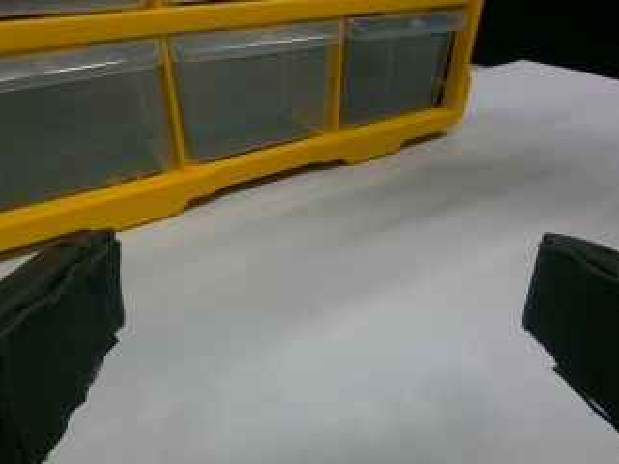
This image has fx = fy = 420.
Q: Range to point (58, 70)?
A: Around 0.200 metres
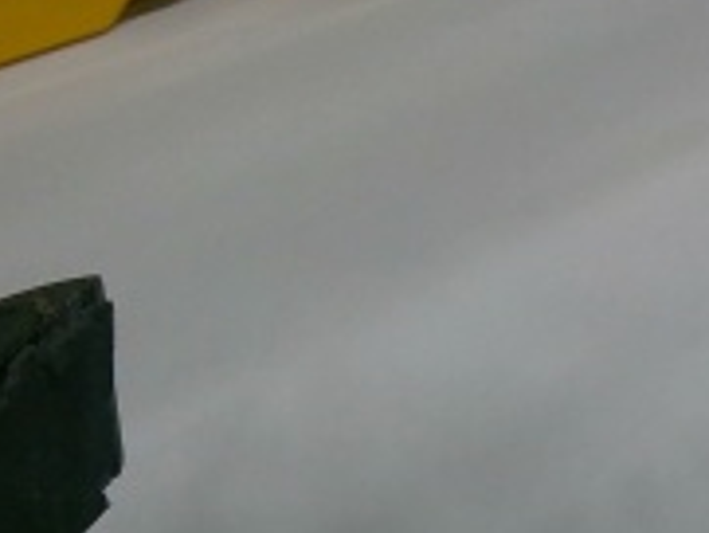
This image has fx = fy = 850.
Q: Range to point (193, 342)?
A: Around 0.181 metres
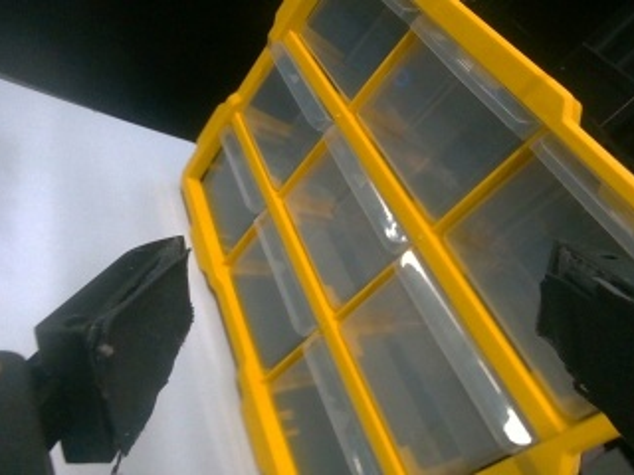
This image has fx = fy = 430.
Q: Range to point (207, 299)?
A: Around 0.408 metres
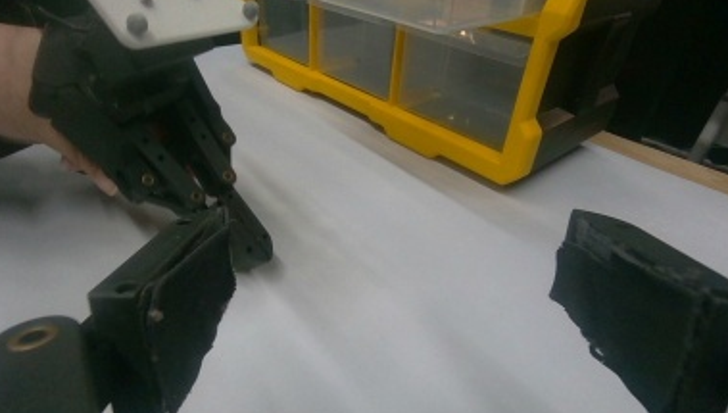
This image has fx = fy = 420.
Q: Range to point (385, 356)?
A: Around 0.189 metres
